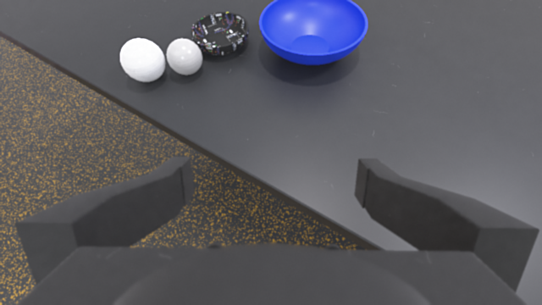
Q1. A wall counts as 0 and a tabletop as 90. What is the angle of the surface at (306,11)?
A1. 46 deg

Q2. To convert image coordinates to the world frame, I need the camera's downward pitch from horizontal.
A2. 59 deg

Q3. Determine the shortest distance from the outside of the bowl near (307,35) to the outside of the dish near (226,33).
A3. 0.029 meters

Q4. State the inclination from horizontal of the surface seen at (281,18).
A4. 45 deg

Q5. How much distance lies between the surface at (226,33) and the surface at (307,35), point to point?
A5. 0.157 meters

